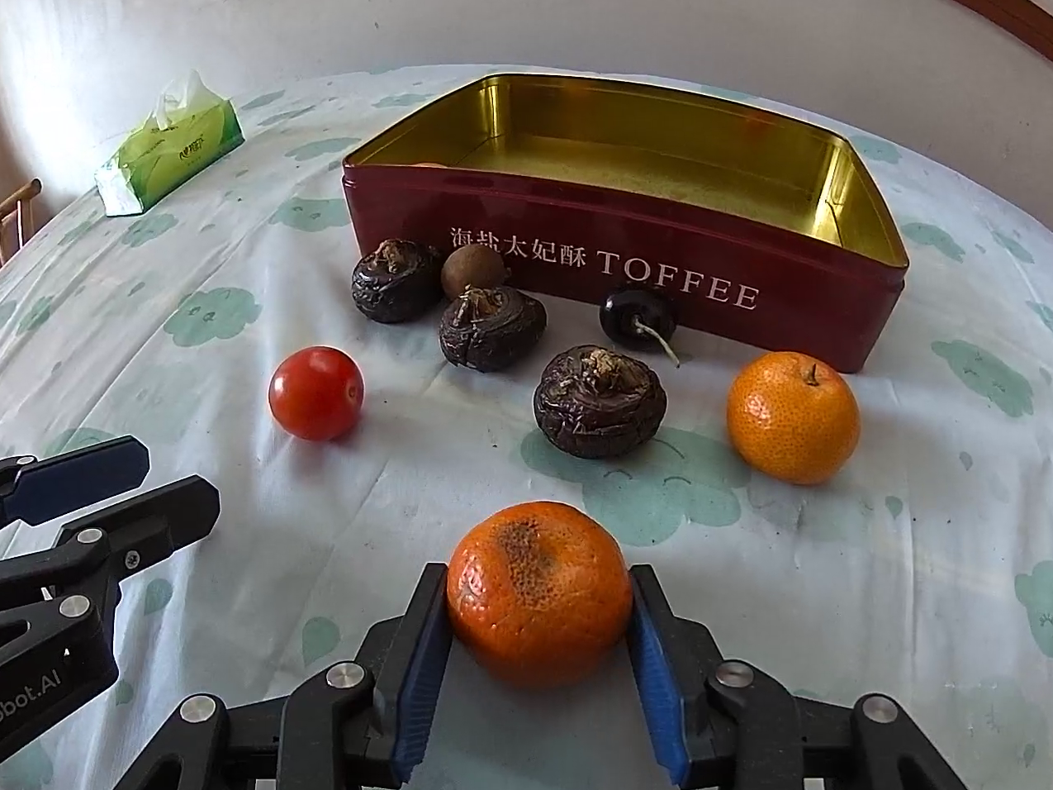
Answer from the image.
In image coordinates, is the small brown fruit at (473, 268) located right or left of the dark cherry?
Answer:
Left
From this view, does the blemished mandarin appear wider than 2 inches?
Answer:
No
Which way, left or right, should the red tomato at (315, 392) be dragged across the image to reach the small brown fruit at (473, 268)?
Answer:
Right
